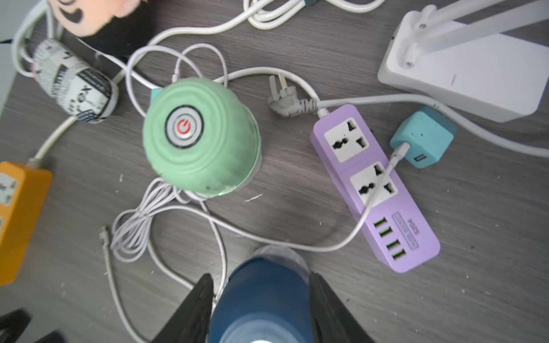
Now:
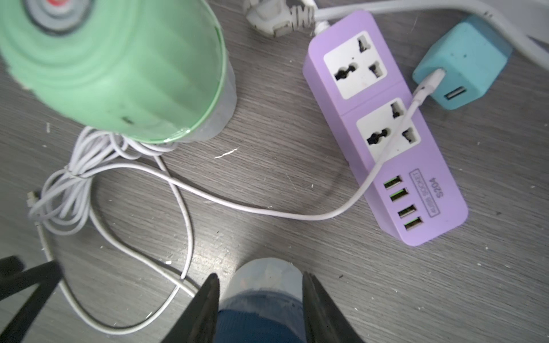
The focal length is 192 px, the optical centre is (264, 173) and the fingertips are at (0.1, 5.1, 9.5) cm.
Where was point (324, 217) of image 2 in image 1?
[331, 249]
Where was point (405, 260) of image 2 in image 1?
[400, 287]
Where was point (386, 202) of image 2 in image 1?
[376, 237]
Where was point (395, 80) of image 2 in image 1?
[375, 149]
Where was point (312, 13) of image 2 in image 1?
[315, 103]
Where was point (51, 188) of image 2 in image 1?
[123, 224]
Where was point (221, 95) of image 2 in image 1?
[256, 164]
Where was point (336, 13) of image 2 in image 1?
[332, 103]
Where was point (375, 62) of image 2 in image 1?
[360, 137]
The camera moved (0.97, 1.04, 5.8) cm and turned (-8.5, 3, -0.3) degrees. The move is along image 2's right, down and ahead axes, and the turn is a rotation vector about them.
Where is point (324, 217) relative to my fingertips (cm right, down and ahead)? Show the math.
Match in image 1: (331, 249)
Lens distortion: small
Without the rotation = (331, 249) rotated by (8.5, -3, 0.3) degrees = (317, 217)
Disparity in x = 317 - 324 = -7 px, too small to triangulate
Depth ≈ 16.6 cm
Right of the camera ≈ 5.2 cm
Down from the camera ≈ 3.6 cm
Offset = (right, down, depth) - fingertips = (5.2, 3.6, 16.6) - (0.1, 5.1, 9.5) = (5.1, -1.5, 7.1) cm
Between the fingers? no
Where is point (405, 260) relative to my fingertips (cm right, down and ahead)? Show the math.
Match in image 1: (400, 287)
Lens distortion: small
Without the rotation = (400, 287) rotated by (8.5, -3, 0.3) degrees = (376, 249)
Disparity in x = 376 - 405 = -29 px
Pixels from centre = 376 - 264 = 112 px
Depth = (focal length × move right - pixels from centre × move ahead) / disparity = (192 × 0.97 - 112 × 5.8) / (-29) = (186.24 - 649.6) / (-29) = -463.36 / (-29) = 16.0 cm
Right of the camera ≈ 11.8 cm
Down from the camera ≈ 6.8 cm
Offset = (right, down, depth) - fingertips = (11.8, 6.8, 16.0) - (0.1, 5.1, 9.5) = (11.7, 1.7, 6.5) cm
Between the fingers? no
